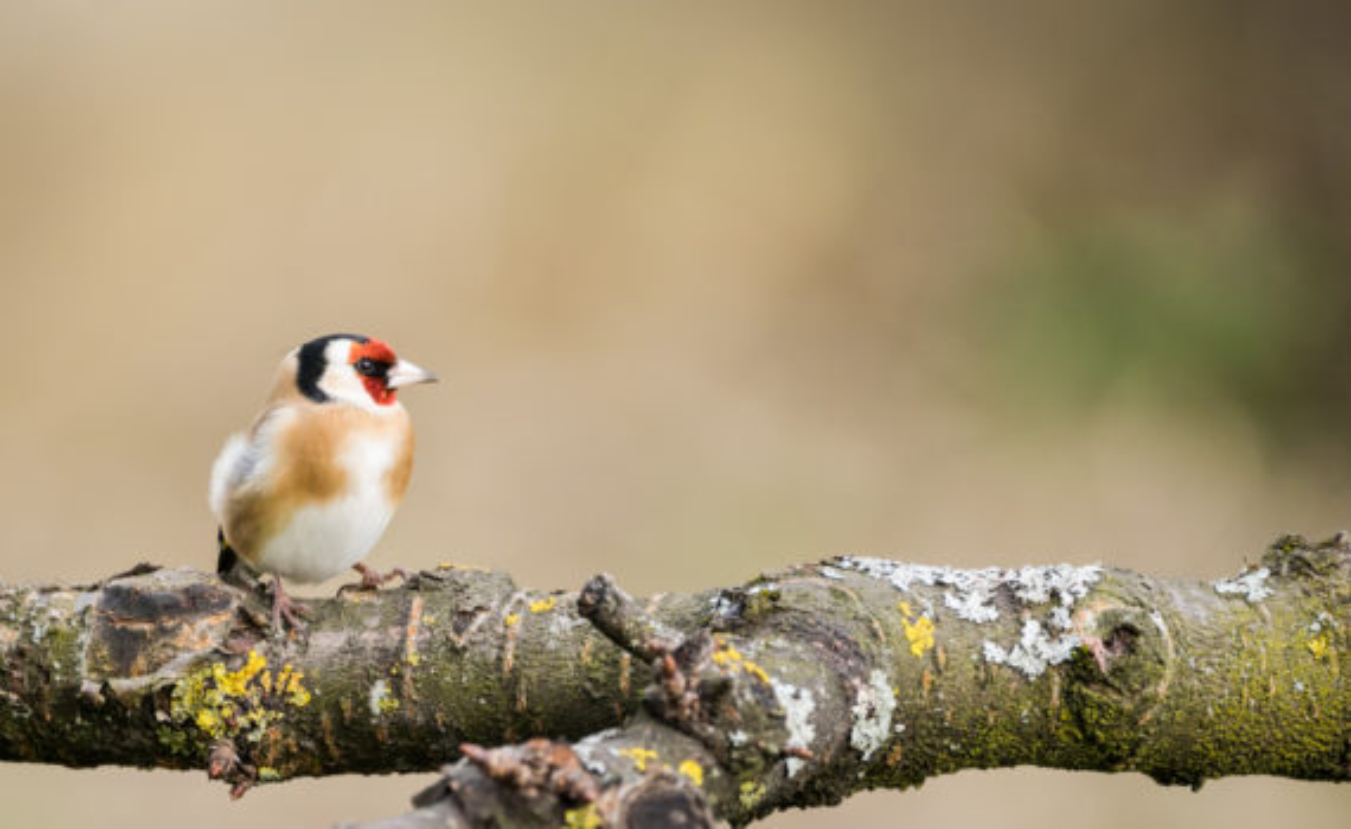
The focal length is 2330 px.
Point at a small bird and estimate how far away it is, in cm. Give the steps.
Pixel: (318, 467)
Opposite edges: (273, 626), (375, 339)
Size in the image = √((375 − 273)² + (626 − 339)²) = 305 px
True size ≈ 7.0 cm
Distance from the camera = focal length × true size ÷ size in the image = 2330 × 7.0 ÷ 305 = 53.5 cm
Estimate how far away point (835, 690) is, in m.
0.426
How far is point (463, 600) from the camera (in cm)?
45.8
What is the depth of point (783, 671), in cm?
41.8
